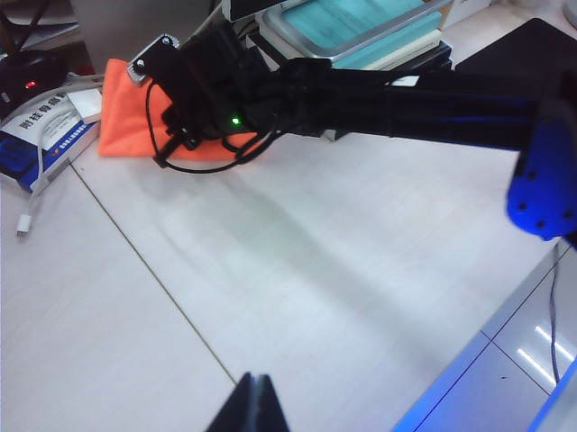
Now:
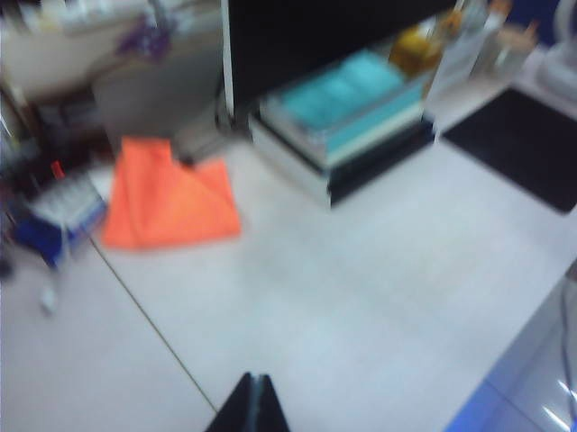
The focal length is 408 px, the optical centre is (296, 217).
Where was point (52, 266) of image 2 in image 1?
[26, 189]
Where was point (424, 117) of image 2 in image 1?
[442, 41]
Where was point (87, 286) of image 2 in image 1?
[68, 212]
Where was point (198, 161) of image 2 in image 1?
hidden
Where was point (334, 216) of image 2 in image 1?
[338, 149]
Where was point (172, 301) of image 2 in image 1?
[161, 231]
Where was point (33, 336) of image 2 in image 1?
[10, 263]
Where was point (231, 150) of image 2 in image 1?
hidden
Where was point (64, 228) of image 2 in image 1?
[40, 147]
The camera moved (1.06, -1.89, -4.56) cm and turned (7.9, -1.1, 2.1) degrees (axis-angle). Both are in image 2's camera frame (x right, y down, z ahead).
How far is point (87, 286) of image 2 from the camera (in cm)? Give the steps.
Match in image 1: (68, 212)
Lens distortion: small
Without the rotation = (68, 212) rotated by (-7.9, 1.1, -2.1) degrees = (77, 277)
Parallax in x = 77 - 87 = -10 px
Pixels from centre = 77 - 296 = -219 px
Depth = (focal length · move right - pixels from centre · move ahead) / parallax = (408 · 1.06 - (-219) · (-4.56)) / (-10) = (432.48 - 998.64) / (-10) = -566.16 / (-10) = 56.6 cm
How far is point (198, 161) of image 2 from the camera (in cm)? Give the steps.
Match in image 1: hidden, so can't triangulate
Depth ≈ 72.7 cm
